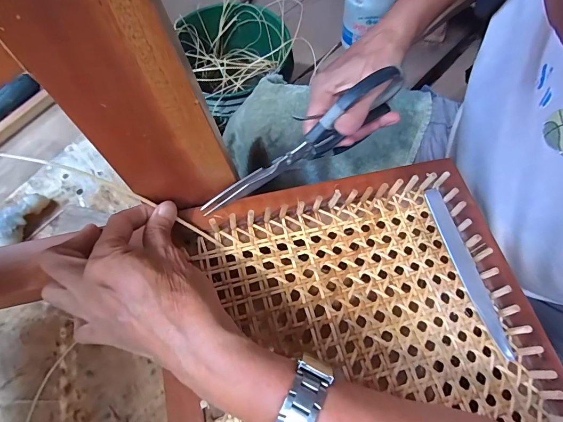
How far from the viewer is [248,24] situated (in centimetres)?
87.6

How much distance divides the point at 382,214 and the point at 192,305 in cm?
19.1

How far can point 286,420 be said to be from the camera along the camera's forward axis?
0.582ft

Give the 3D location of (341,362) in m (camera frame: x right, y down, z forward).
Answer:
(0.045, 0.114, 0.260)

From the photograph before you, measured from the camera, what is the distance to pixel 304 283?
11.13 inches

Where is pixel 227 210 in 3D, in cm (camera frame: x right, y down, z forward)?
(-4.8, -0.1, 30.6)

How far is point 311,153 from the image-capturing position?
0.32 m

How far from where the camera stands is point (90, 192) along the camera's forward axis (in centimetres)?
39.9

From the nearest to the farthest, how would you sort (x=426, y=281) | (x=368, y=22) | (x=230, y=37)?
(x=426, y=281)
(x=230, y=37)
(x=368, y=22)

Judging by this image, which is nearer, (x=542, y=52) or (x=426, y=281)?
(x=542, y=52)

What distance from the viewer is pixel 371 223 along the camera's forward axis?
31.0 centimetres

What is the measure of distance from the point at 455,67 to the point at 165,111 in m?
1.20

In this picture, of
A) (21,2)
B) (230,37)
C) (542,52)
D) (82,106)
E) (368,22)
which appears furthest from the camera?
(368,22)

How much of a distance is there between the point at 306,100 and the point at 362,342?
0.32m

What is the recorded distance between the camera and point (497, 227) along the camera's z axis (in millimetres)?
367

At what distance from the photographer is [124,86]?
0.586 feet

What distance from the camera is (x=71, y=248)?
246 millimetres

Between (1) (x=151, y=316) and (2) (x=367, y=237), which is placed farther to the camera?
(2) (x=367, y=237)

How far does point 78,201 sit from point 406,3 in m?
0.40

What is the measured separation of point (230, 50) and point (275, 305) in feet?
2.70

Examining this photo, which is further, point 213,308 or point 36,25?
point 213,308

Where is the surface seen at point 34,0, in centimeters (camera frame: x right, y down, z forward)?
(-9.5, -8.1, 13.3)

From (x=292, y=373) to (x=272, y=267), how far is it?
108 millimetres
